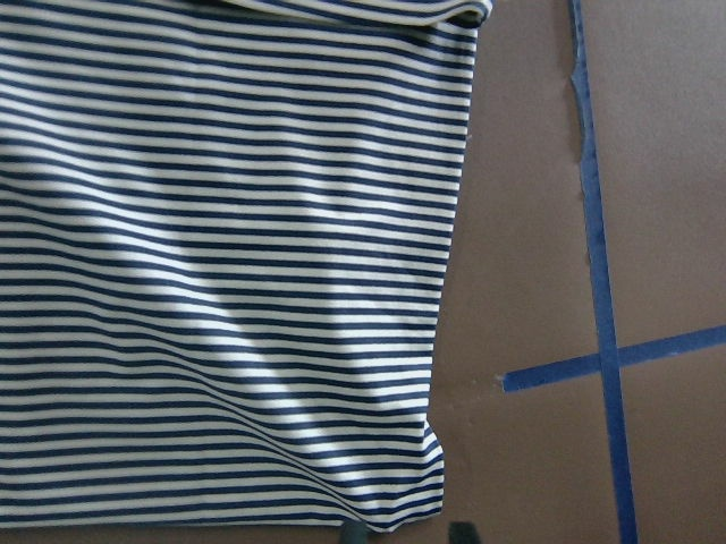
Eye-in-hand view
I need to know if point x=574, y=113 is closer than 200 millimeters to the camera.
nope
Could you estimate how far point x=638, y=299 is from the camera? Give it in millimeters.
278
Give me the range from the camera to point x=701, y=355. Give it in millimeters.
286
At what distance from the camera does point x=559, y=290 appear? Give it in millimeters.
265
